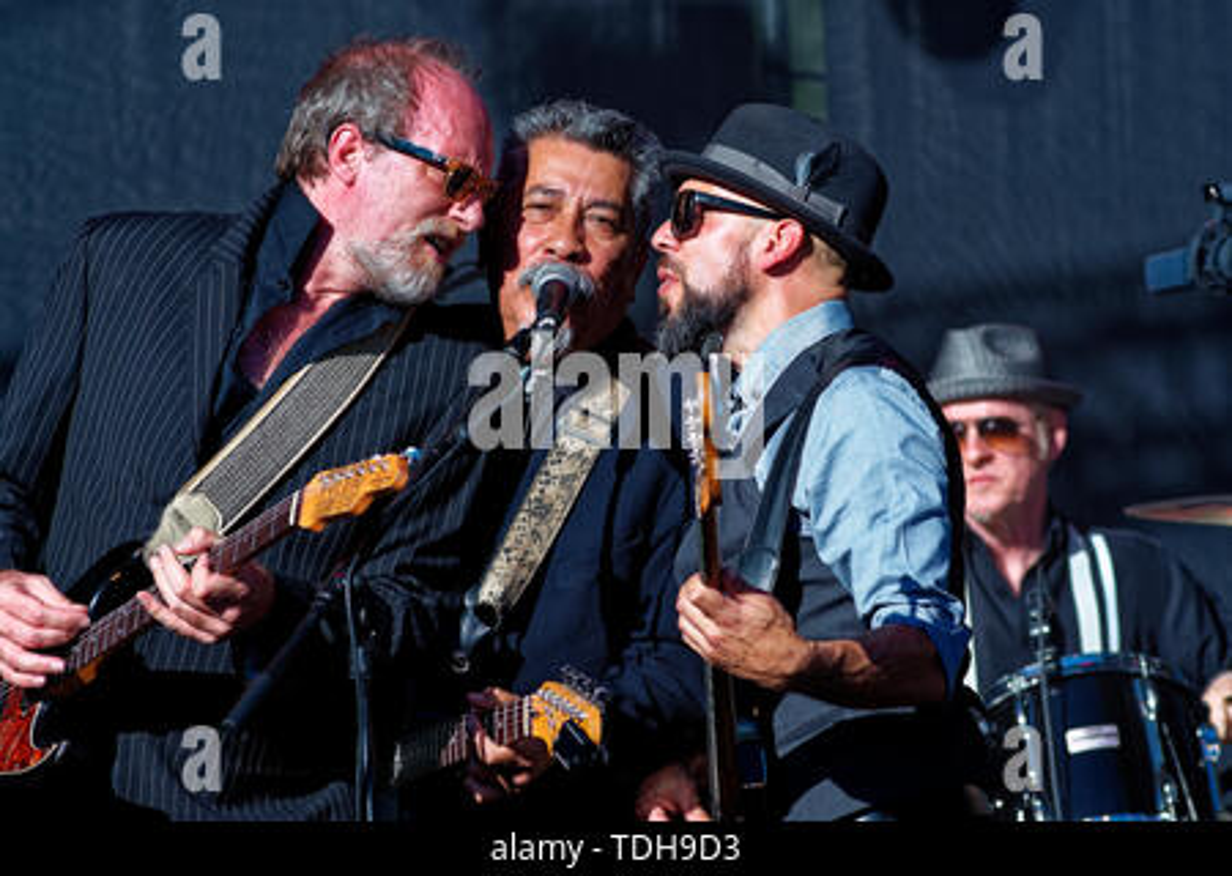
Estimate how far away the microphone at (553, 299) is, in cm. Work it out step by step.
Edge pixels: (523, 283), (592, 283)
Actual span across the line of sight ≈ 13.4 cm
Span in pixels = 592 - 523 = 69 px
Focal length ≈ 3450 px
Distance from the camera = focal length · actual span / span in pixels = 3450 · 13.4 / 69 = 670.0 cm
